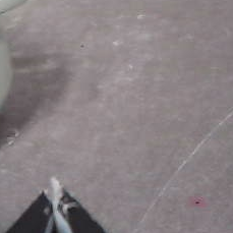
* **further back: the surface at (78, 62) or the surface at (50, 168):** the surface at (78, 62)
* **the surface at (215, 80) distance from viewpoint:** 45.1 cm
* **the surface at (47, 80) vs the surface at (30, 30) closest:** the surface at (47, 80)
